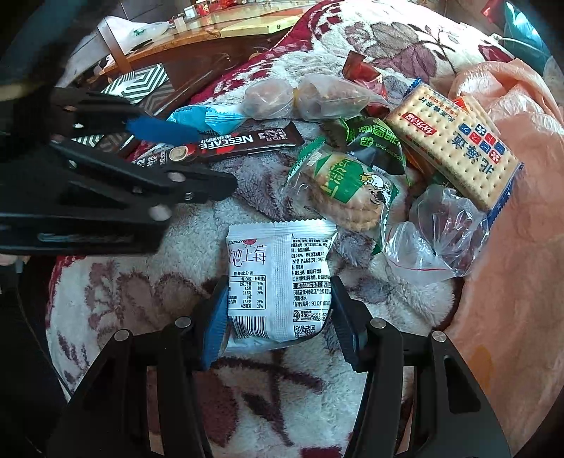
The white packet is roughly 5.0 cm across.
